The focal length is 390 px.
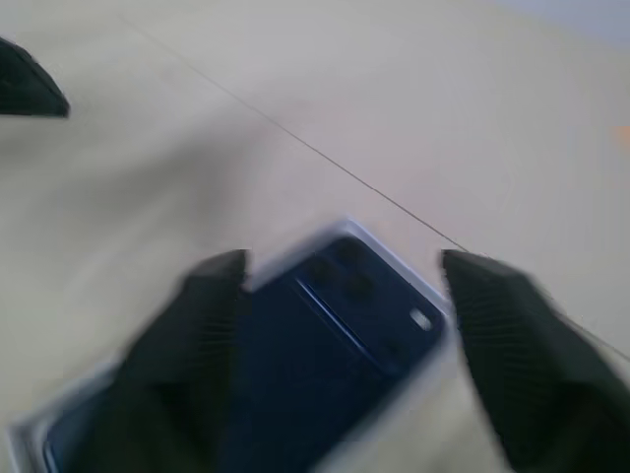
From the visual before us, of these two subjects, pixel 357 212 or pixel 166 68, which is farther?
pixel 166 68

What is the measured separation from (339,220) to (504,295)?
165 mm

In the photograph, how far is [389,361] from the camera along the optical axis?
17.0 centimetres

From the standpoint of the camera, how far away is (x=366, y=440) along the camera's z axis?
15.2 centimetres

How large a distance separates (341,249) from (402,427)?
3.49 inches

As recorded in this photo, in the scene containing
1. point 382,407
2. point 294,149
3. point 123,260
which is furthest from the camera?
point 294,149

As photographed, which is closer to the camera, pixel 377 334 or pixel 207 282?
pixel 207 282

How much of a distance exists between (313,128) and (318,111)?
0.073 ft

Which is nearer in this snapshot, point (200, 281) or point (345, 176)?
point (200, 281)

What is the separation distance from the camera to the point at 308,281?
0.192 metres

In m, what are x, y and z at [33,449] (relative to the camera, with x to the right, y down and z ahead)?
(-0.106, 0.082, 0.148)

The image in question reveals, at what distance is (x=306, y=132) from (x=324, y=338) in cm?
17.2

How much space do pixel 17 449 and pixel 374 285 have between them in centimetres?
16.6

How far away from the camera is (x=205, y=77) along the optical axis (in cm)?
33.9

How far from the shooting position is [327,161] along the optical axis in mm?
273

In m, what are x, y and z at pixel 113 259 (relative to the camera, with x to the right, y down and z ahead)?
(-0.109, 0.013, 0.215)

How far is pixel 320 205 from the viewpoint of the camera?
0.245m

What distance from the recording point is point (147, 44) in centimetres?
37.6

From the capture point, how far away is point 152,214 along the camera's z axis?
0.235m

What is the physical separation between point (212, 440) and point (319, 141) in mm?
242

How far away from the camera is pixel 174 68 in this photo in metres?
0.348

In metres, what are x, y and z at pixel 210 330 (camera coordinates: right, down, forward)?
(-0.018, 0.017, 0.072)

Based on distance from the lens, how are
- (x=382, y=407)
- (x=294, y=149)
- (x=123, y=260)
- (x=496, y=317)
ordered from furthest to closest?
(x=294, y=149)
(x=123, y=260)
(x=382, y=407)
(x=496, y=317)
